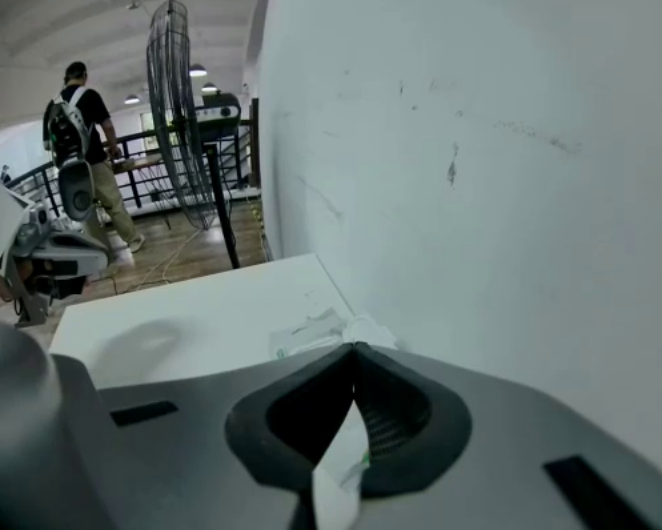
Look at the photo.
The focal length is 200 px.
Of the two, the spot at pixel <529, 286> and the wet wipe @ <368, 333>, the farther is the wet wipe @ <368, 333>.
From the lens, the spot at pixel <484, 77> is about seven centimetres away.
When the spot at pixel <492, 117> and the spot at pixel <269, 260> are compared by camera distance, the farther is the spot at pixel <269, 260>.
A straight line from the spot at pixel <484, 77> to the spot at pixel <529, 286> would be thirteen centimetres long.
